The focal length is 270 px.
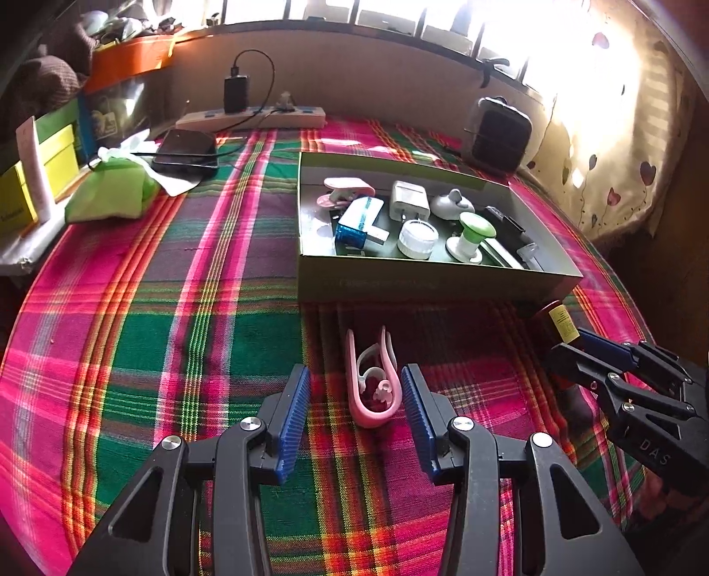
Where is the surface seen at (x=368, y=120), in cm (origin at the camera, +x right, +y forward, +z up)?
(3.1, 48.6, 38.3)

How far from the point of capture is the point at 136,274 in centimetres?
14.6

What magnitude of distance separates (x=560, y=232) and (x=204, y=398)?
1.553 feet

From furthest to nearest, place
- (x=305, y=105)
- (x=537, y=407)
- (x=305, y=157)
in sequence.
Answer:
(x=305, y=105) > (x=305, y=157) > (x=537, y=407)

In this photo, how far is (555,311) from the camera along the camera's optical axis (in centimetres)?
14.3

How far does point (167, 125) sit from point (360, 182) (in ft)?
1.639

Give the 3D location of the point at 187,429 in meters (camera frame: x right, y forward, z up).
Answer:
(-0.077, 0.099, -0.060)

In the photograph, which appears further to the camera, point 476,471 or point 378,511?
point 378,511

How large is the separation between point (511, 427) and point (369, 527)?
95 mm

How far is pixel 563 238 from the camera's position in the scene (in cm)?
31.4

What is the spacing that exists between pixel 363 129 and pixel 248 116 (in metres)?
0.203

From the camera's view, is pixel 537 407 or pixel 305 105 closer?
pixel 537 407

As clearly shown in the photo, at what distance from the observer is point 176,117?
1.377 ft

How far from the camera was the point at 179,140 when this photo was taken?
0.814 feet

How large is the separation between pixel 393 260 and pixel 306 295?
0.050m

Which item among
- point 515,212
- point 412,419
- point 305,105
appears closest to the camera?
point 412,419

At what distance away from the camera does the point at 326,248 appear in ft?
0.610

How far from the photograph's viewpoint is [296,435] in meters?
0.082

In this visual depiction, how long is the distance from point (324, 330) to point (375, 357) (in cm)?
3.1

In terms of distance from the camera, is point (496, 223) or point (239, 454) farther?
point (496, 223)

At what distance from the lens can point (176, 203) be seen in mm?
201

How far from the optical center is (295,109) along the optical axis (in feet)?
1.226

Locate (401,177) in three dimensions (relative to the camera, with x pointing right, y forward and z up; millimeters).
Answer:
(47, 249, 123)
